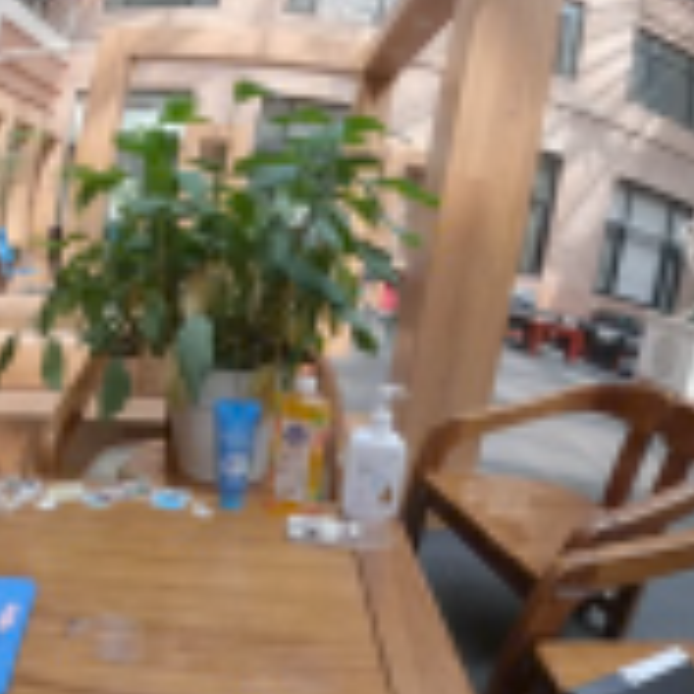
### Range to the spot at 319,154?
1.30 meters.

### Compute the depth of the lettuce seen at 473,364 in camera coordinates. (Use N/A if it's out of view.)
N/A

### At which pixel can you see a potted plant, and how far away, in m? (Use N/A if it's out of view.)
237,230, 1.39 meters

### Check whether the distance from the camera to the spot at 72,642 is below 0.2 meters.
No.

